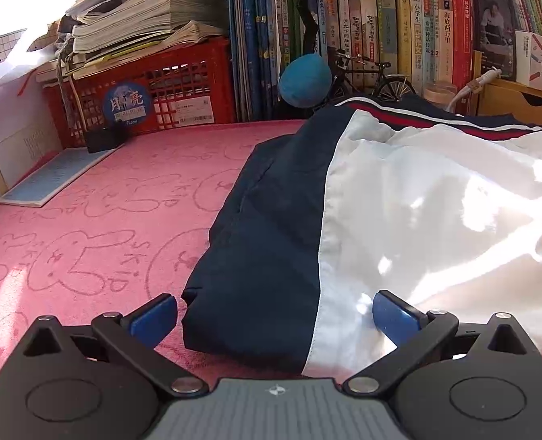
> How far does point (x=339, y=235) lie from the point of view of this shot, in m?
0.173 m
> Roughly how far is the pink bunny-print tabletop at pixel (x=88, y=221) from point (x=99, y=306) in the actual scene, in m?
0.124 m
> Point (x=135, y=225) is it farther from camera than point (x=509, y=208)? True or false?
True
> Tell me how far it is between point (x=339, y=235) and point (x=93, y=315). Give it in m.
0.164 m
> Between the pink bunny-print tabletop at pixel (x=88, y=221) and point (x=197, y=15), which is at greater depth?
Point (x=197, y=15)
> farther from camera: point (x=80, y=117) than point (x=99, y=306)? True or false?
True
